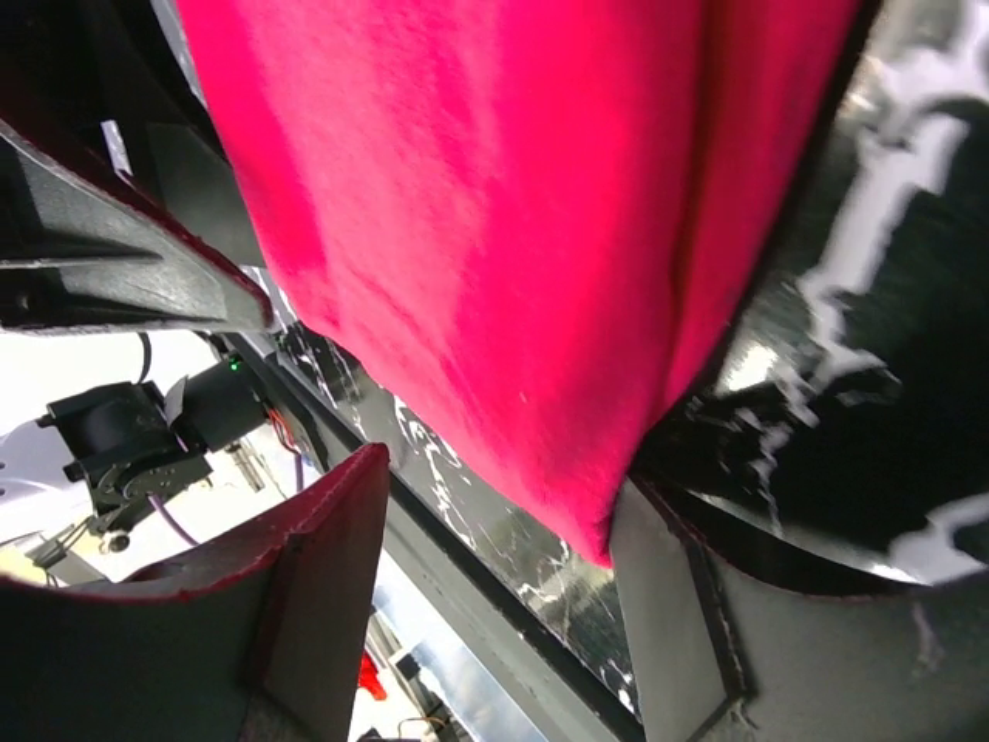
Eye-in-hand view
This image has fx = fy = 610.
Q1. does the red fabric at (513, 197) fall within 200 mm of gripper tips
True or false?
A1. True

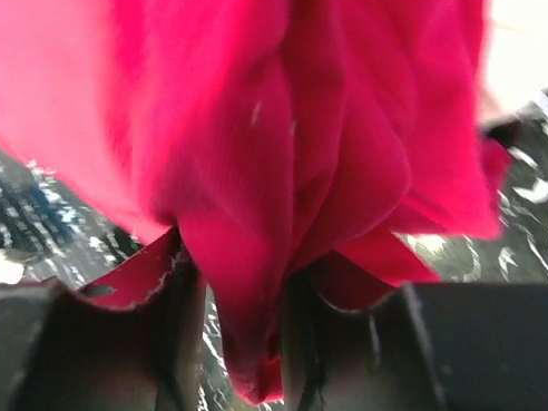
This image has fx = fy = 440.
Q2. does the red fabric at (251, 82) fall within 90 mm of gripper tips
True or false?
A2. True

